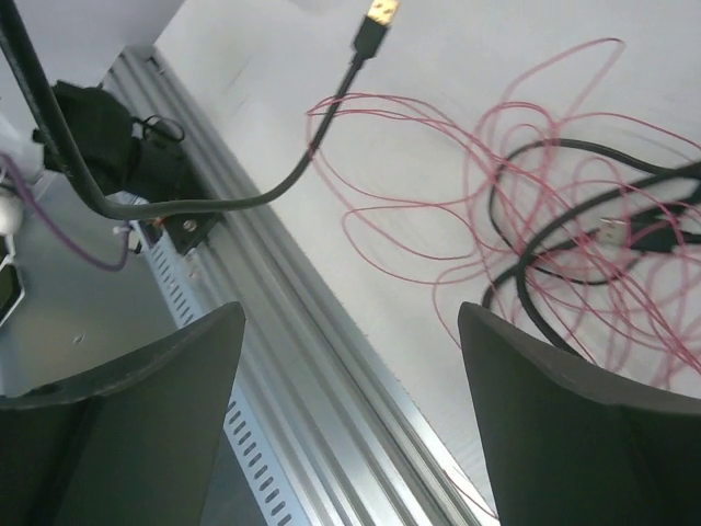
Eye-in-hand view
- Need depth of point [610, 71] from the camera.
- roughly 29.6 cm
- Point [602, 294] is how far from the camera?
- roughly 26.9 cm
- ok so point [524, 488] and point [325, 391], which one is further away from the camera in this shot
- point [325, 391]
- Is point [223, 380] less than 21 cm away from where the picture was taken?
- yes
